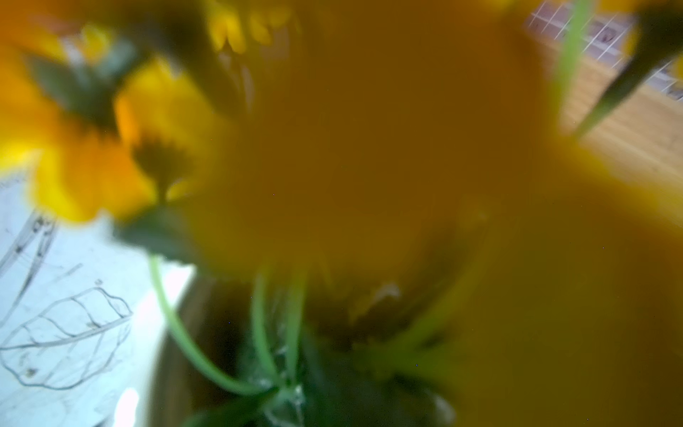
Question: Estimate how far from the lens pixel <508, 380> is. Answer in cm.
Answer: The camera is 6.9 cm from pixel <508, 380>.

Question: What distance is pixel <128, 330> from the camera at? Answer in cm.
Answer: The camera is 11.3 cm from pixel <128, 330>.

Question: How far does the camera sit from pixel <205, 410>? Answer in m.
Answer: The camera is 0.084 m from pixel <205, 410>.

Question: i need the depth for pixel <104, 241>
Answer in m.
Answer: Somewhere near 0.131 m.

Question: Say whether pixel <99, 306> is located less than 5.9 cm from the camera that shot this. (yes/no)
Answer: no

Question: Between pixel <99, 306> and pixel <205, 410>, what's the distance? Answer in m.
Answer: Straight line: 0.080 m.

